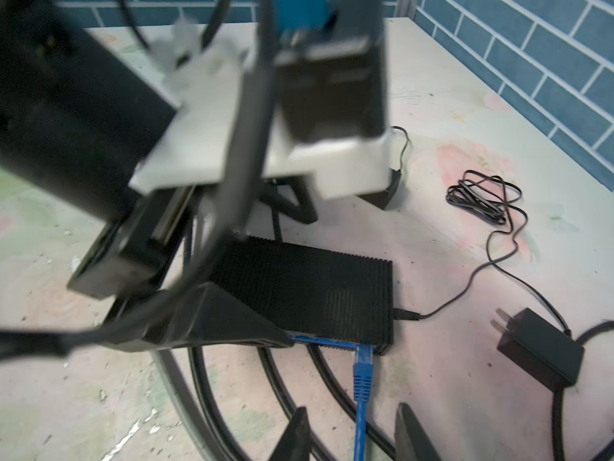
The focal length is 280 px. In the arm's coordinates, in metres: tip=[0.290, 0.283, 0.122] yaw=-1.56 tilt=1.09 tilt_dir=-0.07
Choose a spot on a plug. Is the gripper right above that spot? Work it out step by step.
Plug: at (535, 344)
Spot straight below the gripper: (322, 443)
Offset right in the picture ≈ 0.158 m
Offset up in the picture ≈ 0.058 m
Picture right, in the arm's axes = (cos(yaw), sin(yaw)) = (cos(-1.56), sin(-1.56)) = (0.011, -1.000)
Picture up, in the arm's axes = (-sin(yaw), cos(yaw)) = (1.000, 0.011)
Move = offset right × picture right + offset up × picture up = 0.158 × (0.011, -1.000) + 0.058 × (1.000, 0.011) = (0.060, -0.157) m
New position = tip + move = (0.290, 0.283) + (0.060, -0.157) = (0.350, 0.126) m
Length of the move = √(0.060² + (-0.157)²) = 0.168 m
Lined up (within 0.02 m)? 0.168 ≥ 0.02, so no
